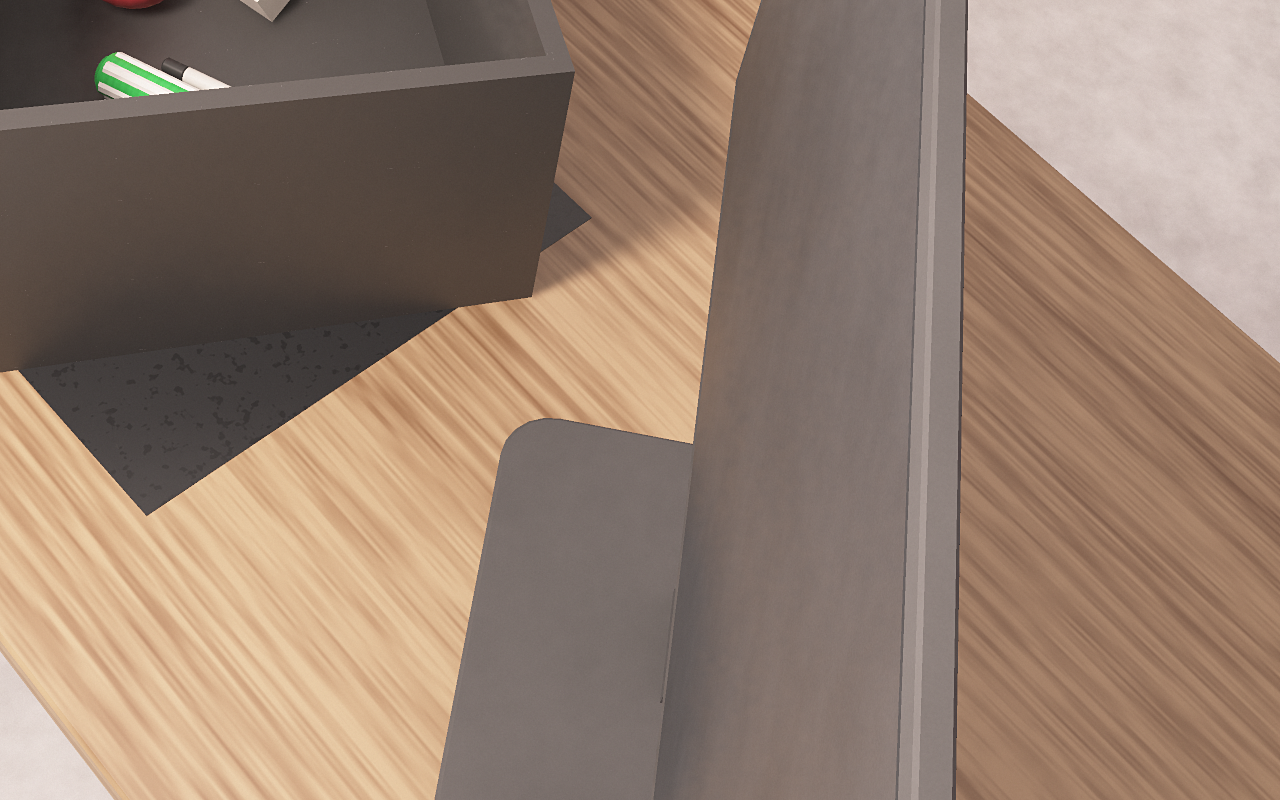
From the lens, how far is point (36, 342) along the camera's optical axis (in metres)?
0.767

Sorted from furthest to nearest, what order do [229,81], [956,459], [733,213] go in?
[229,81]
[733,213]
[956,459]

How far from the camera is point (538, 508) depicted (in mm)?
778

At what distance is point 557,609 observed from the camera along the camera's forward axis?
2.471 ft

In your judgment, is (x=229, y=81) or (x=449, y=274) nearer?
(x=449, y=274)

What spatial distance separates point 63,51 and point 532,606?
0.402 meters

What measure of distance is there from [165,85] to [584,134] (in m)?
0.224

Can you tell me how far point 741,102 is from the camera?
782mm

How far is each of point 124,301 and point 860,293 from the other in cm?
45.4

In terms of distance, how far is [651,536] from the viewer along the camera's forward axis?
2.561 feet

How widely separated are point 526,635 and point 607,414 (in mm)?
132

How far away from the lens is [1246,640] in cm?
81.7

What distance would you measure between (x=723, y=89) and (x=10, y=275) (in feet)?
1.361

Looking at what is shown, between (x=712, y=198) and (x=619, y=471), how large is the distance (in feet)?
0.621

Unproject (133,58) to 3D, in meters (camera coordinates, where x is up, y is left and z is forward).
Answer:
(0.177, 0.263, 0.859)

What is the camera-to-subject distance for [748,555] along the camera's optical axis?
0.508 metres

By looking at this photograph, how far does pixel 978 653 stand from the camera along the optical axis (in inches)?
31.03

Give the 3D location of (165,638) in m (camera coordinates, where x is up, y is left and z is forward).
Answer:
(-0.105, 0.208, 0.726)

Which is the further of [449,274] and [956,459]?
[449,274]

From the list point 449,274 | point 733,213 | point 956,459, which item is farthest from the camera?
point 449,274

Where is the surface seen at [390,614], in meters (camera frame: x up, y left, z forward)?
(-0.097, 0.113, 0.749)

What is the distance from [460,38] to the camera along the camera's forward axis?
0.871 m

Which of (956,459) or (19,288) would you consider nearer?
(956,459)
